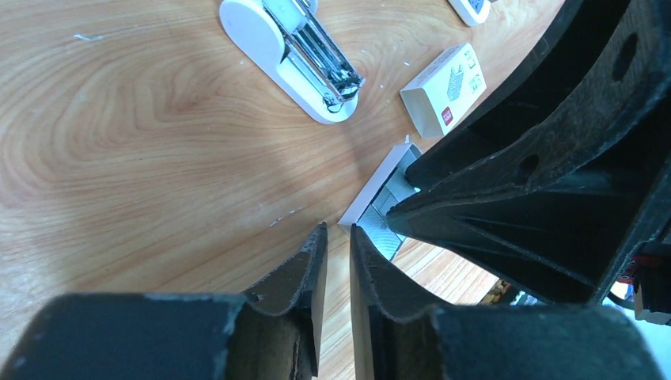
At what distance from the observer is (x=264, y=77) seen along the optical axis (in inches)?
5.45

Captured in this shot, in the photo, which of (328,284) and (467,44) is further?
(467,44)

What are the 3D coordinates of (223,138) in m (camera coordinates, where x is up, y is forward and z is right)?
(0.021, 0.128, -0.044)

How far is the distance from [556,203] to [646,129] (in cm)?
3.7

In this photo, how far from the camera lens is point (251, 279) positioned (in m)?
0.134

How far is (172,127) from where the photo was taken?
0.387 ft

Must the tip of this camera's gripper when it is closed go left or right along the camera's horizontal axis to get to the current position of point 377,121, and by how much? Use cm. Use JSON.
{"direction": "right", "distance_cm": 2.0}

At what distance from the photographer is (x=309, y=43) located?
128 mm

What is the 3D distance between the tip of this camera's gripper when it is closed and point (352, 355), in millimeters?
62

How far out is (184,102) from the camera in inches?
4.73

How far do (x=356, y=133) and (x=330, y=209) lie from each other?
0.040 m

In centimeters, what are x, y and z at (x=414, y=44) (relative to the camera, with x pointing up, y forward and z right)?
(8.4, 19.3, 4.1)

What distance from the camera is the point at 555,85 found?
0.106 metres

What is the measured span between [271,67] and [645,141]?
115 mm

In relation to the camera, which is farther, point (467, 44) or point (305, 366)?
point (467, 44)

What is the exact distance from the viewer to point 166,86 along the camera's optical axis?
117 millimetres

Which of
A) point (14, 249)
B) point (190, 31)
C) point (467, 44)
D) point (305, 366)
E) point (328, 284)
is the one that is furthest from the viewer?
point (467, 44)

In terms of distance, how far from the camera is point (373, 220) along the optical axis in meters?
0.157

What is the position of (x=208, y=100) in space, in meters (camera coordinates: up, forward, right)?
(0.034, 0.125, -0.049)

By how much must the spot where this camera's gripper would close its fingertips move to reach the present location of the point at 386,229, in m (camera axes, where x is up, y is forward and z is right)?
(0.001, 0.012, 0.022)

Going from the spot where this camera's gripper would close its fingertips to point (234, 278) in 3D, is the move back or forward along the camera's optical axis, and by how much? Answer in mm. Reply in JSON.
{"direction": "back", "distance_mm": 19}

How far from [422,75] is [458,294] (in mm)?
134

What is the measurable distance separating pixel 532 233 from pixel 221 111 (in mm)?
117

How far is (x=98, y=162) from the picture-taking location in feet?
0.345

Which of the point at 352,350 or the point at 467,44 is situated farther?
the point at 467,44

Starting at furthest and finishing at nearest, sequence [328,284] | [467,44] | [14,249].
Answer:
[467,44] → [328,284] → [14,249]

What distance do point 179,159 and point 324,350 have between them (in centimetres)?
10.2
